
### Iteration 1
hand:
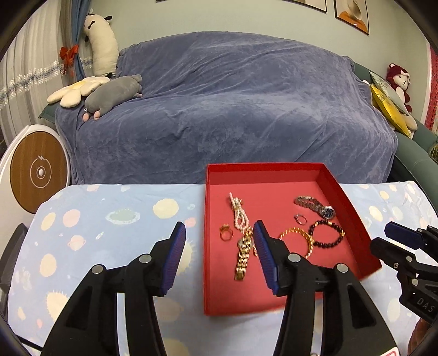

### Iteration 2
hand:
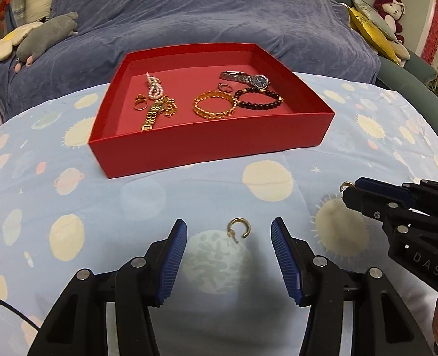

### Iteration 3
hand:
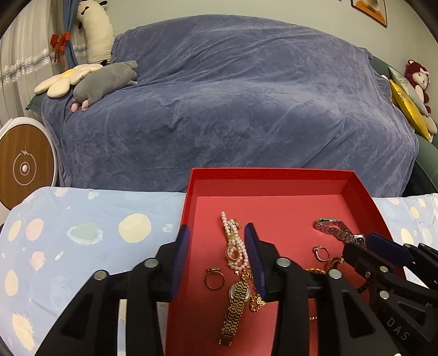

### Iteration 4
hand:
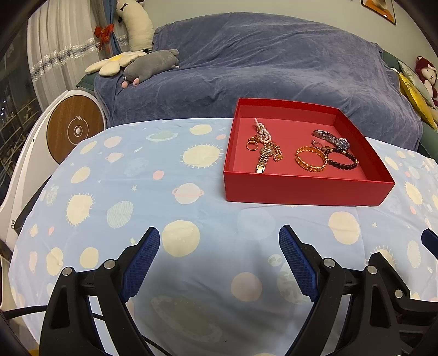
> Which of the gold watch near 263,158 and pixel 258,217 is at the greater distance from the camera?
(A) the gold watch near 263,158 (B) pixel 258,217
A
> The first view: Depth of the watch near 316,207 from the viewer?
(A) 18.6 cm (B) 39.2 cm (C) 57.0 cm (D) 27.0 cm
D
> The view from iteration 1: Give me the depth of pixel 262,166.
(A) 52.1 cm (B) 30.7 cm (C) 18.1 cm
B
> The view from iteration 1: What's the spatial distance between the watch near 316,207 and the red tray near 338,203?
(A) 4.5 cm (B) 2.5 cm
A
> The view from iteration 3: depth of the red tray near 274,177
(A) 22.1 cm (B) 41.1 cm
A
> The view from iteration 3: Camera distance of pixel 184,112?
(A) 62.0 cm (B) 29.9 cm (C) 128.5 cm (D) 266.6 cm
A
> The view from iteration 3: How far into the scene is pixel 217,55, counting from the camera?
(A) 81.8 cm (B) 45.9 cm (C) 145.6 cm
A
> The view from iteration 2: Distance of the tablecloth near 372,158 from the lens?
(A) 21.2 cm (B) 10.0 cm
A
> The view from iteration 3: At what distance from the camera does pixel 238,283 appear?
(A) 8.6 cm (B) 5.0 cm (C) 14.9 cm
C
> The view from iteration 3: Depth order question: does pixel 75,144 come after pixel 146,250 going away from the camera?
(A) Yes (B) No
A
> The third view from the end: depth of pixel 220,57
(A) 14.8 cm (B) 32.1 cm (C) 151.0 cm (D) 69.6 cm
B
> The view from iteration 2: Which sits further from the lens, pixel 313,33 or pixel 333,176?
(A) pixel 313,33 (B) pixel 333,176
A
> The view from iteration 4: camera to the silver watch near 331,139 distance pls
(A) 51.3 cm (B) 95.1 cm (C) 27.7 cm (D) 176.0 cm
C
